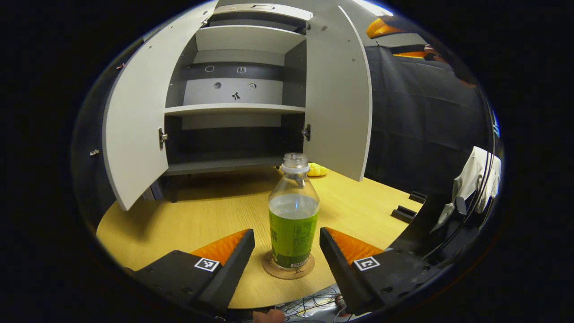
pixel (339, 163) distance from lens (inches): 13.8
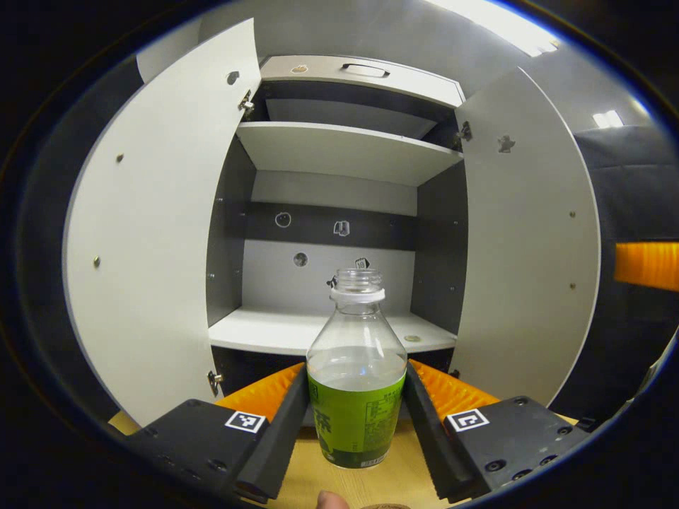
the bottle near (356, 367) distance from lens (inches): 4.2
